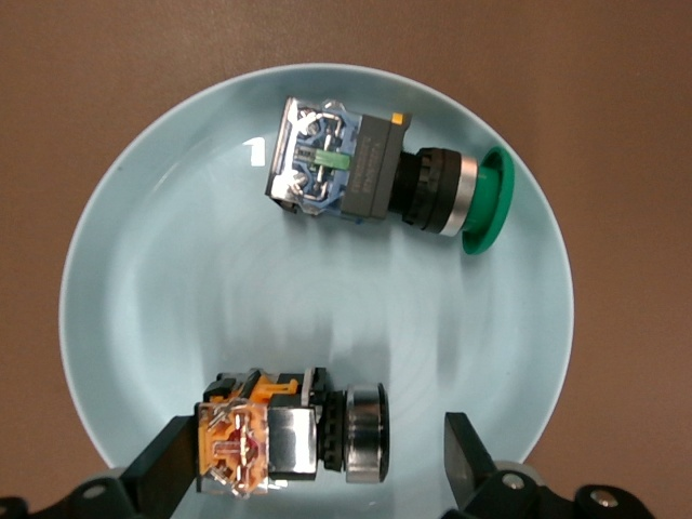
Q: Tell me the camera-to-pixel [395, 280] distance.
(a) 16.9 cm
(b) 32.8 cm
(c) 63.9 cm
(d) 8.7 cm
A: (a)
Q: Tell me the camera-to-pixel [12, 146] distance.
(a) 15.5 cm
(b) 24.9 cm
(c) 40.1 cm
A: (a)
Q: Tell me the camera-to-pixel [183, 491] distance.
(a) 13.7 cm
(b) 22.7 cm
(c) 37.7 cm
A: (a)
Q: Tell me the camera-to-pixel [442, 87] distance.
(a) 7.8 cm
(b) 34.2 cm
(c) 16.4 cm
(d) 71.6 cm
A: (c)
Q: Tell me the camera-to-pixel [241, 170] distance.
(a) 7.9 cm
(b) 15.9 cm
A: (b)
